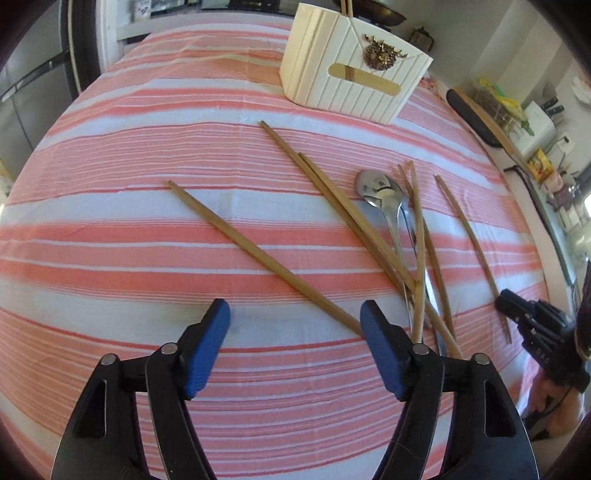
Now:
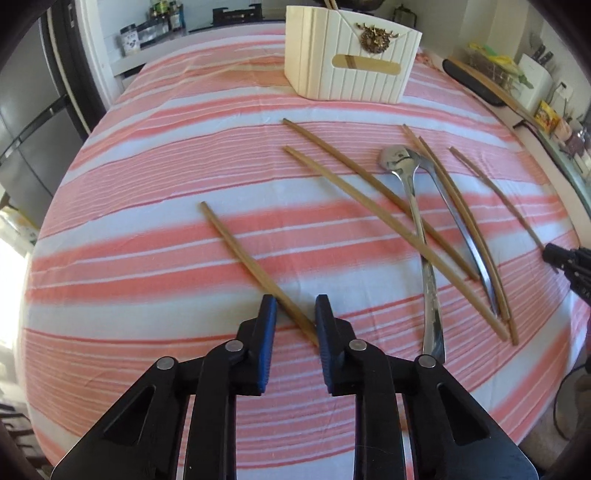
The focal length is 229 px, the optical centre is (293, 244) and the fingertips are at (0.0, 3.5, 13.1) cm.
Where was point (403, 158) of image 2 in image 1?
[383, 187]
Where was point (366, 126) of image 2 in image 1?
[349, 144]
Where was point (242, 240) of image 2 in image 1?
[187, 249]
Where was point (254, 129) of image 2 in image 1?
[228, 127]
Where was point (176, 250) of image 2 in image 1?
[123, 248]
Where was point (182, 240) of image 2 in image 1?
[129, 238]
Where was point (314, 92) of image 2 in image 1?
[303, 98]
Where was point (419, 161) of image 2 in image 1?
[400, 194]
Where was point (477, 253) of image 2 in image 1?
[434, 299]
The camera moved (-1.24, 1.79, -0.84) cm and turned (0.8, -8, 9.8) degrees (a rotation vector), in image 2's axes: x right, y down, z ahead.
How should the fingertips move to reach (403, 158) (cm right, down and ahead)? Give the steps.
Same point in image 1: (383, 187)
Lens distortion: too large to triangulate
Depth ≈ 18.4 cm
Right of the camera ≈ 10.2 cm
Down from the camera ≈ -8.0 cm
Offset = (right, down, depth) - fingertips = (10.2, -8.0, 18.4) - (0.0, 3.5, 13.1) = (10.2, -11.5, 5.3) cm
Between the fingers? no
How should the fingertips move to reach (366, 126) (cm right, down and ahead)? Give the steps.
Same point in image 1: (349, 144)
Lens distortion: too large to triangulate
Depth ≈ 22.1 cm
Right of the camera ≈ 8.2 cm
Down from the camera ≈ -13.1 cm
Offset = (right, down, depth) - fingertips = (8.2, -13.1, 22.1) - (0.0, 3.5, 13.1) = (8.2, -16.6, 9.0) cm
Between the fingers? no
